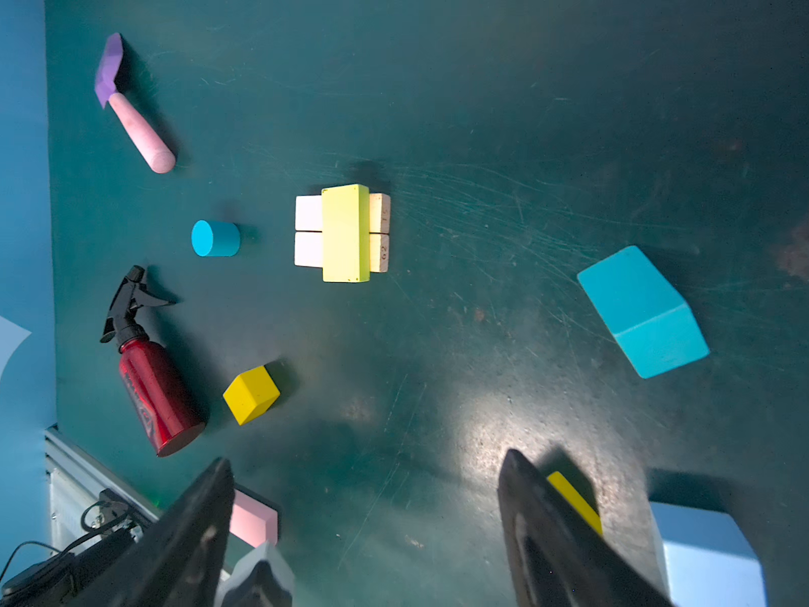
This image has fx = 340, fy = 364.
Query: Left or right: which way does the teal house-shape at column 643, row 310 travel to reach the lime slab at column 345, row 233 in this shot?
Result: left
Query: As seen in this image, should the gripper go down or up to get clear of the lime slab at column 345, row 233?
Result: down
Query: If the robot picked up the teal house-shape at column 643, row 310 and carried it to the lime slab at column 345, row 233, would that object end up farther from the camera or closer to it than where it started?
Result: farther
